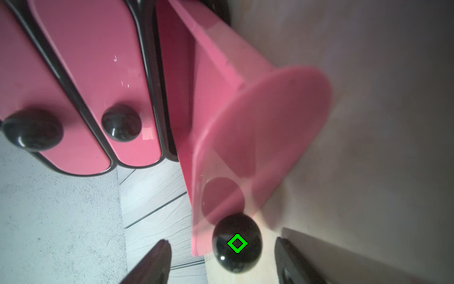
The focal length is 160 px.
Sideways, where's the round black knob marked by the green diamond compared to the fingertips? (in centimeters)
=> The off-center distance of the round black knob marked by the green diamond from the gripper centerline is 0.6 cm right.
